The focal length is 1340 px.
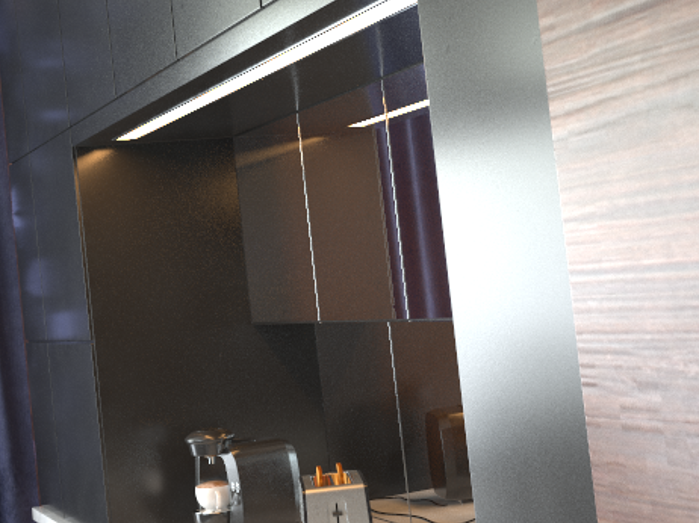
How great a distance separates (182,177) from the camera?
3816 millimetres

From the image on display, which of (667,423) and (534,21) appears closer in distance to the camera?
(667,423)

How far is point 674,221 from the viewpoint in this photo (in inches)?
45.8

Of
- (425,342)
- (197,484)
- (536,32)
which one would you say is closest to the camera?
(536,32)

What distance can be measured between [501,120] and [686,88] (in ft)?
1.77

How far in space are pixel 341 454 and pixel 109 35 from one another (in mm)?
1399

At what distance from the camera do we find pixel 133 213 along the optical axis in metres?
3.75

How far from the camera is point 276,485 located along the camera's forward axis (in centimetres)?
353

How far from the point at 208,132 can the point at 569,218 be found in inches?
97.9

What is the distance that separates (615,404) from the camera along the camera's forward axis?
1.27m

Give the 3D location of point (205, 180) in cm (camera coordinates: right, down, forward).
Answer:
(-42, -23, 384)

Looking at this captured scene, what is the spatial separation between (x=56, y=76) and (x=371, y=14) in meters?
1.80

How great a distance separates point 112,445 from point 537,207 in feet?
7.67

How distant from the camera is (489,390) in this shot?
69.0 inches

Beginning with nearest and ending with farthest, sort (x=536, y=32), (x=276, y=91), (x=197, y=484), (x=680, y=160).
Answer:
1. (x=680, y=160)
2. (x=536, y=32)
3. (x=276, y=91)
4. (x=197, y=484)

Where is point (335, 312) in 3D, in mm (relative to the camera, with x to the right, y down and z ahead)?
(-37, 125, 3341)

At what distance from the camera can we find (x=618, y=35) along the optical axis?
1205mm

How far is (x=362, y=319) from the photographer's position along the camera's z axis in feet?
10.5

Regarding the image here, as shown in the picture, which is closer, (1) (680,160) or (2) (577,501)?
(1) (680,160)

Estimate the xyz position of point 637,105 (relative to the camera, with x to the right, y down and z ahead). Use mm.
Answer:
(255, -139, 1191)

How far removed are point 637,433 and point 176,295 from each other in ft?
8.73

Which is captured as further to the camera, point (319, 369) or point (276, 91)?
point (319, 369)

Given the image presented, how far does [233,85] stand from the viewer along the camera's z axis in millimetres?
2835
